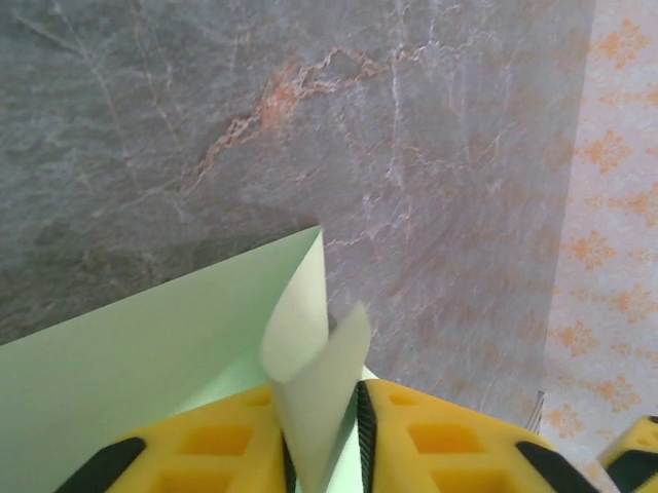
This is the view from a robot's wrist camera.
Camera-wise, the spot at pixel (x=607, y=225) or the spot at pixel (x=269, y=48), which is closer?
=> the spot at pixel (x=269, y=48)
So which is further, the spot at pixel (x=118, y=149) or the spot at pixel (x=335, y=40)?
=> the spot at pixel (x=335, y=40)
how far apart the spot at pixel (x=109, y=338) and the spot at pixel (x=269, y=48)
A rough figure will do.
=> 75 millimetres
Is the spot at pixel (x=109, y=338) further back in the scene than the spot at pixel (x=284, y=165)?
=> no
